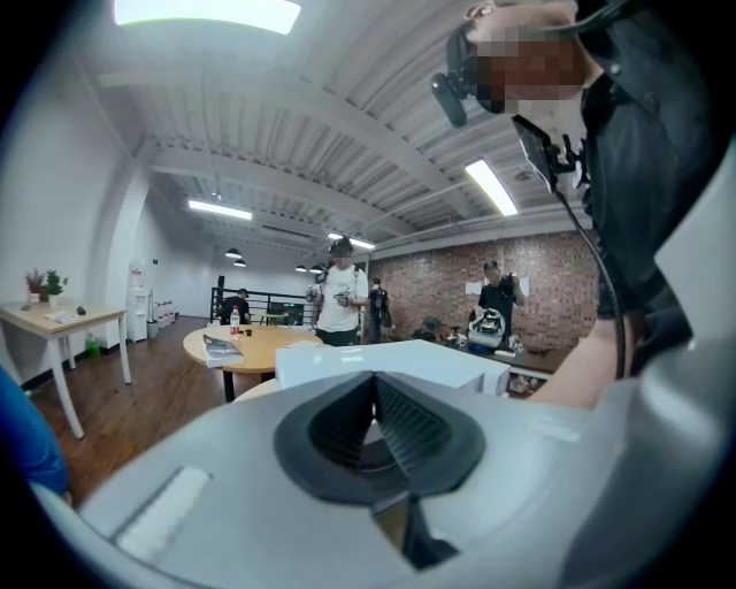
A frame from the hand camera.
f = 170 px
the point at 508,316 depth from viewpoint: 1.6 m
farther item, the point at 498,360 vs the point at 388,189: the point at 388,189
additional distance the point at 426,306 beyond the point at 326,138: 2.0 m
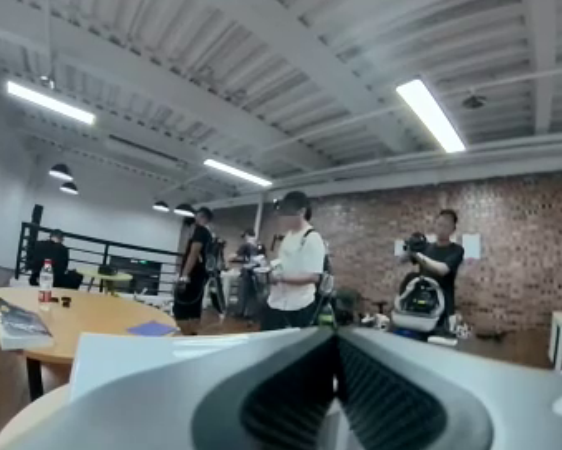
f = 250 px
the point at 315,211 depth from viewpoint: 4.4 m
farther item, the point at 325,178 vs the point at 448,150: the point at 325,178
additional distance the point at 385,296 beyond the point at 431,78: 1.3 m
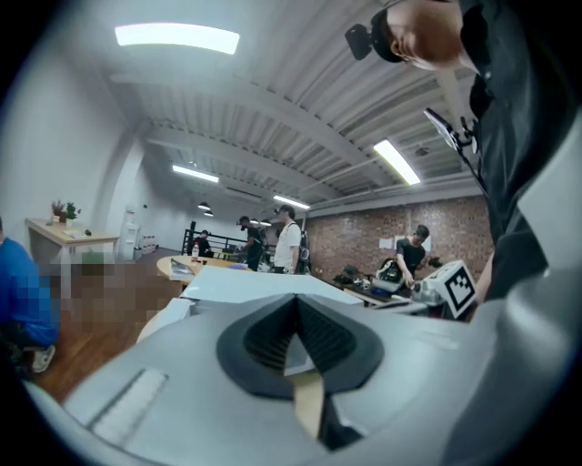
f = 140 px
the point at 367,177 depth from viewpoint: 2.9 m
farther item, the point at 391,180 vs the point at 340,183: the point at 340,183
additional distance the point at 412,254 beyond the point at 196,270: 0.4 m
